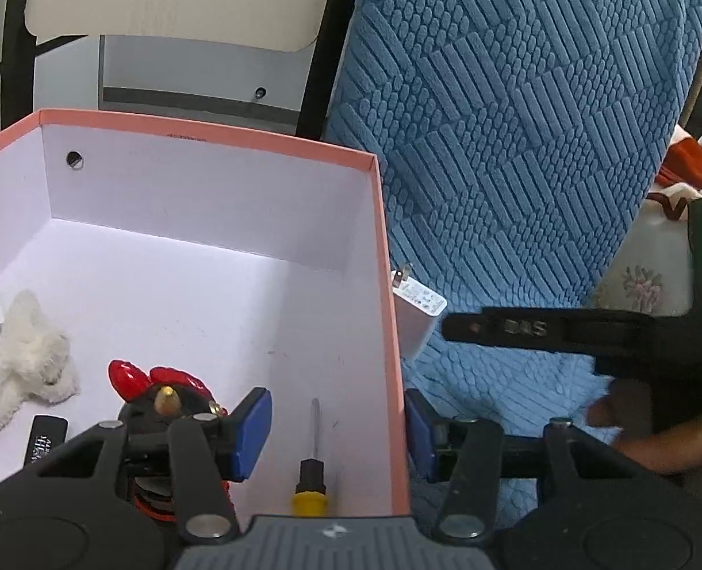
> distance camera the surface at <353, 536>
The surface at <353, 536> appears at a camera distance of 5.7 cm.
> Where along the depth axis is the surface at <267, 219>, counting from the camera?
The surface at <267, 219> sits 36.3 cm from the camera.
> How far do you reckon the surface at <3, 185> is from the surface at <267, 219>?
A string stretched from the surface at <3, 185> to the surface at <267, 219> would measure 23.9 cm.
